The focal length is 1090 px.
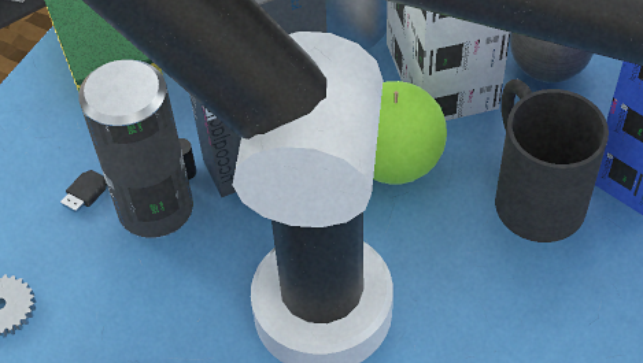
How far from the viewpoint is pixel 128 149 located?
693 mm

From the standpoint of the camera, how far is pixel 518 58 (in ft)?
2.707

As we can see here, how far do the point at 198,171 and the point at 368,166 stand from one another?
286mm

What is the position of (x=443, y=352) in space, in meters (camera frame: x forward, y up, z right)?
(0.719, -0.113, 0.081)

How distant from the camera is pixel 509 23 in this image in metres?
0.464

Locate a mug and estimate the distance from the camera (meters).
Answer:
(551, 137), 0.770 meters

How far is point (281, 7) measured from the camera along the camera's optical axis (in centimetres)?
67.5

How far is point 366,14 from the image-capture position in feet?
2.761

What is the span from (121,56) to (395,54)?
20.8 centimetres

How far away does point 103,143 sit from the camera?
0.694 metres

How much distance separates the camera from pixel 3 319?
2.424 ft

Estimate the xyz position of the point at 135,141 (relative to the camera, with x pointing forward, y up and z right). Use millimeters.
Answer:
(688, 24, -114)

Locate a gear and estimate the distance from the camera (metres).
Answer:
(2, 318), 0.740 metres

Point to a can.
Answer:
(137, 147)

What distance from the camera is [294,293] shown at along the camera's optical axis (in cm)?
67.6
